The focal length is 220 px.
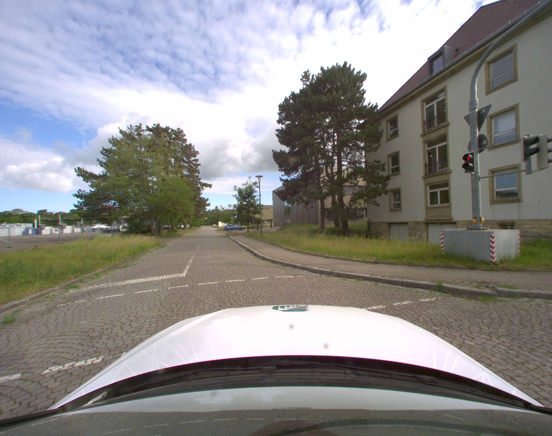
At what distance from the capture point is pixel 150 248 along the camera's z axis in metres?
16.2

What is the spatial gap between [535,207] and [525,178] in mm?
1684

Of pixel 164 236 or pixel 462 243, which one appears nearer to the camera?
pixel 462 243

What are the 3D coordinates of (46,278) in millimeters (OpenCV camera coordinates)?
(-6309, 1650, 6412)

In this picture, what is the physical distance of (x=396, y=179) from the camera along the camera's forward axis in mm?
20666

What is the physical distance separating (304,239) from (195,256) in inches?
217

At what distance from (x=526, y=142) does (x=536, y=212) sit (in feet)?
33.5

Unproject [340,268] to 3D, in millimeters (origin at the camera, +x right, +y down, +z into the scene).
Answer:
(2102, 1609, 6997)

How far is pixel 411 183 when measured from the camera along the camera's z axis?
19.1 m

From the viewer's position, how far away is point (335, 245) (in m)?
9.88

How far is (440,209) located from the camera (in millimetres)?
16676

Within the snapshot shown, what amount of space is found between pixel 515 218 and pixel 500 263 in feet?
34.7

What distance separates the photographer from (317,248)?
1020 centimetres

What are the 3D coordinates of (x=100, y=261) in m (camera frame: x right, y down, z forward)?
(-7.26, 1.81, 9.53)

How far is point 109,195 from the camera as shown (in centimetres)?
3152

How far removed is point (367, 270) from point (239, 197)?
26209mm

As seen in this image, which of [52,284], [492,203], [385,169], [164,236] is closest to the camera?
[52,284]

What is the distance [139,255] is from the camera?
12994 millimetres

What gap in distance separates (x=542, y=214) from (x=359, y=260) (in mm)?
12182

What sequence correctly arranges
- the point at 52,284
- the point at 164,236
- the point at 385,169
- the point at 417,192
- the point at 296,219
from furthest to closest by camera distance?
the point at 296,219
the point at 164,236
the point at 385,169
the point at 417,192
the point at 52,284

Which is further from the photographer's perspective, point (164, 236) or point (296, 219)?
point (296, 219)

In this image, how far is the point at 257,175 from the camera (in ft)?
63.2

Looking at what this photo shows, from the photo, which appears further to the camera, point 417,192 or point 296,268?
point 417,192
